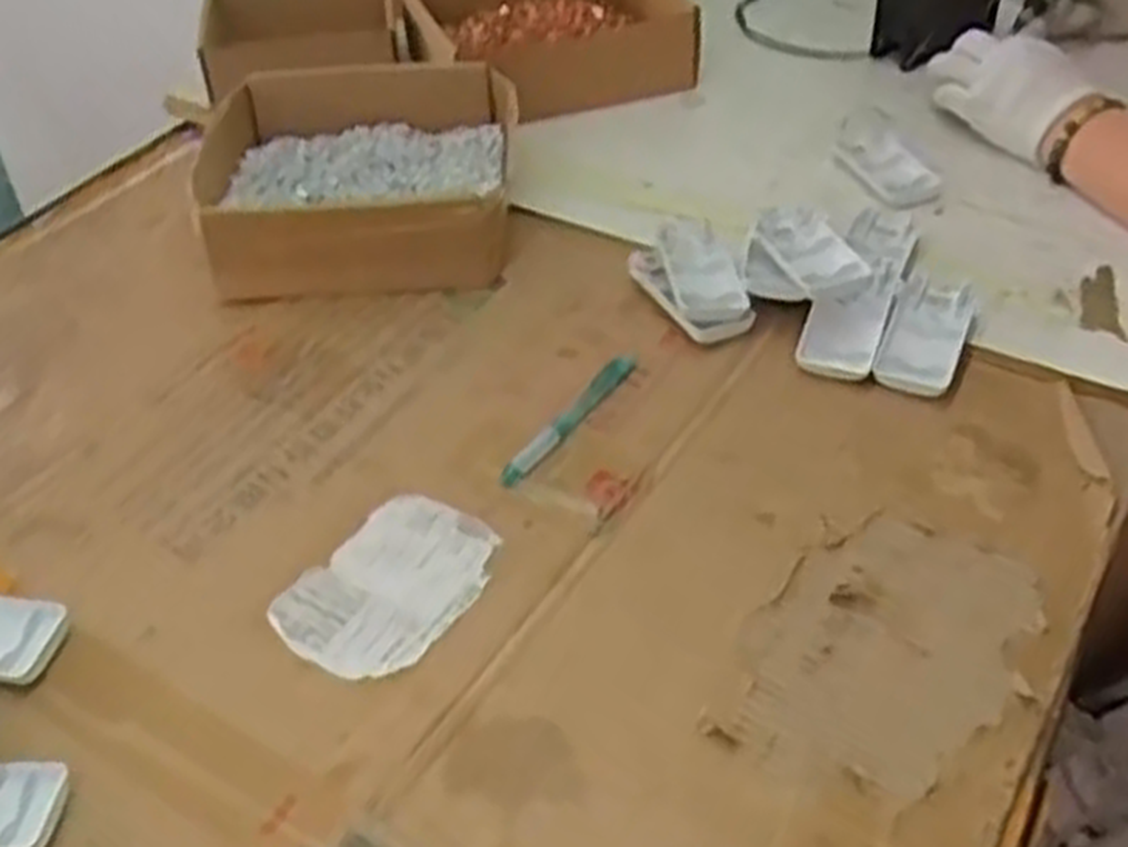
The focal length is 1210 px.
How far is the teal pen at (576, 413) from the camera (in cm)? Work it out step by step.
Edge pixels: (631, 356), (502, 485)
Actual size across the line of sight ≈ 10.8 cm
Apparent size = √((631 − 502)² + (485 − 356)²) = 182 px
Distance from the camera = focal length × actual size / apparent size = 1210 × 10.8 / 182 = 71.8 cm
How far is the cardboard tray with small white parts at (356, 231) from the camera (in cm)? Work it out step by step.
Edge pixels: (191, 182), (505, 182)
Actual size across the line of sight ≈ 22.4 cm
Apparent size = 505 − 191 = 314 px
Distance from the camera = focal length × actual size / apparent size = 1210 × 22.4 / 314 = 86.3 cm
